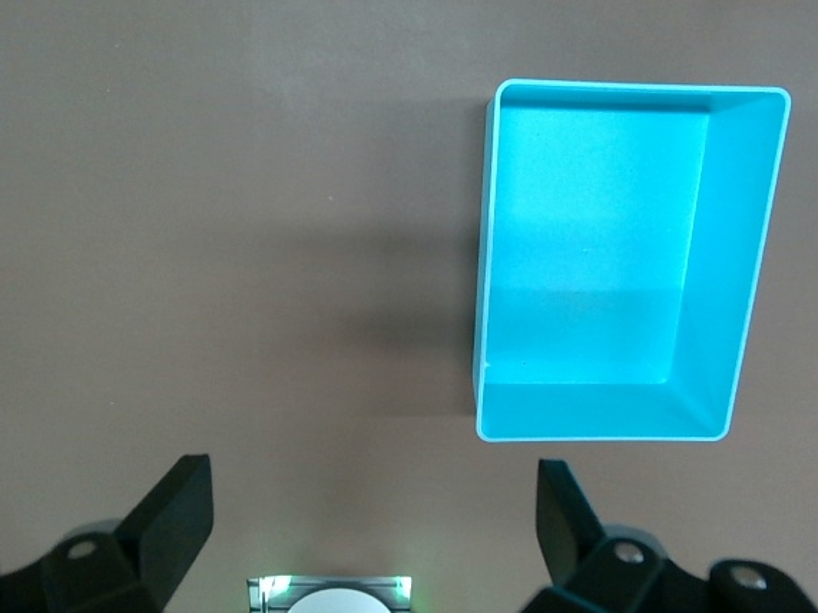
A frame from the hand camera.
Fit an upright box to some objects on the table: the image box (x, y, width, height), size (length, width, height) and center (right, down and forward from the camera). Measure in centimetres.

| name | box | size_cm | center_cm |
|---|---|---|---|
| blue plastic bin | [474, 79, 315, 362] | [31.9, 24.7, 9.5] | [18.4, -4.1, 52.3] |

